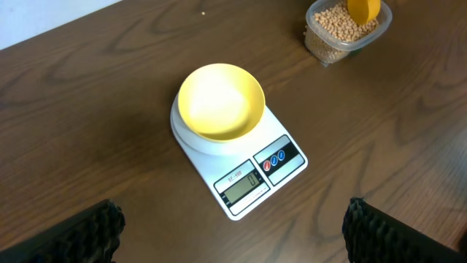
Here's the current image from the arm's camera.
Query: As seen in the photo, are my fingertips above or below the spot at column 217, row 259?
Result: Above.
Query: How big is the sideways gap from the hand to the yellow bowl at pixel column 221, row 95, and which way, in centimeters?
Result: 2.2 cm to the left.
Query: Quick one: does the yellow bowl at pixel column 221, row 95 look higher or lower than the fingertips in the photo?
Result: Higher.
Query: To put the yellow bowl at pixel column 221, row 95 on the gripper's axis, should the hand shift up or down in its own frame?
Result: Down.
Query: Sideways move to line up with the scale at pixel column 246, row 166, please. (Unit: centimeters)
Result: 1.7 cm to the right.
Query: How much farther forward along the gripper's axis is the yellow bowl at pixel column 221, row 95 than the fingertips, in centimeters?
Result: Around 28.9 cm.
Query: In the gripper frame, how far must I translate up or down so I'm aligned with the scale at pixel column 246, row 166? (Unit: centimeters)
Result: 13.3 cm down.
